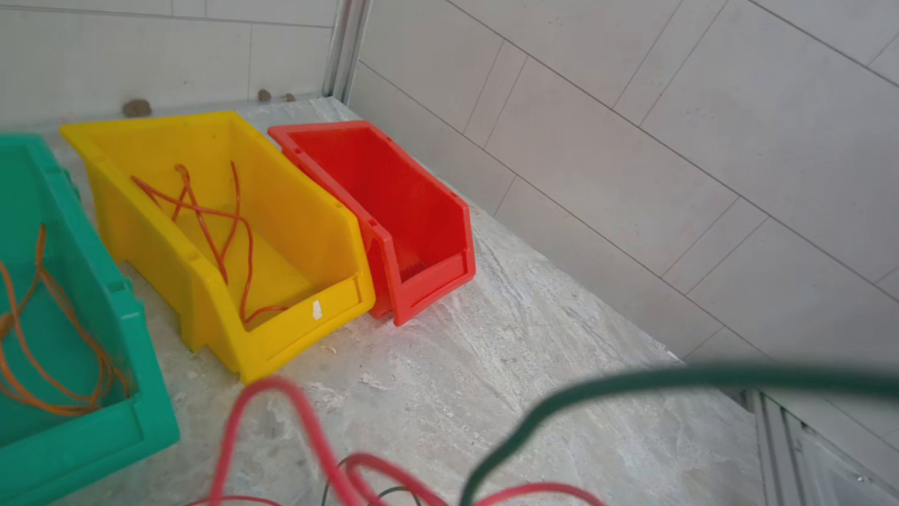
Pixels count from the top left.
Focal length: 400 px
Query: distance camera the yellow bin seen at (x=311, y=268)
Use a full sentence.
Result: The yellow bin seen at (x=311, y=268) has a depth from the camera of 329 millimeters.
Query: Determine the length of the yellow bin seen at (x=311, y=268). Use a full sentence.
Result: Measured end to end, the yellow bin seen at (x=311, y=268) is approximately 180 millimeters.
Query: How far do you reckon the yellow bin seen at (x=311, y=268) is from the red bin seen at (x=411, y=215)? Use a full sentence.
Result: The real-world distance between the yellow bin seen at (x=311, y=268) and the red bin seen at (x=411, y=215) is approximately 119 millimeters.
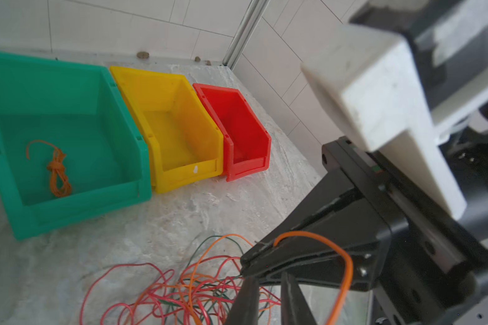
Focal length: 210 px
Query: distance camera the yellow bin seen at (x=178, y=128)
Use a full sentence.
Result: The yellow bin seen at (x=178, y=128) has a depth from the camera of 403 millimeters.
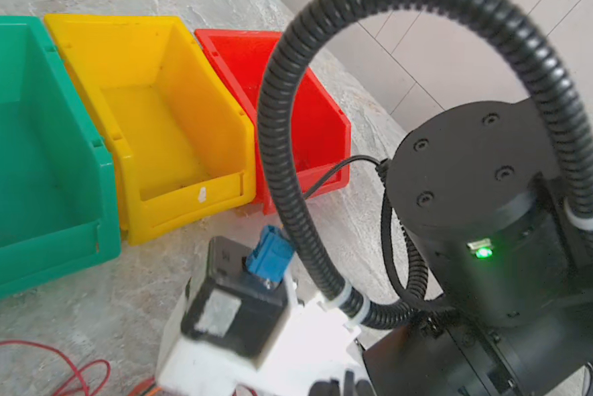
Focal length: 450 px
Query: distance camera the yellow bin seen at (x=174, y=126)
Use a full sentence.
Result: The yellow bin seen at (x=174, y=126) has a depth from the camera of 447 millimeters.
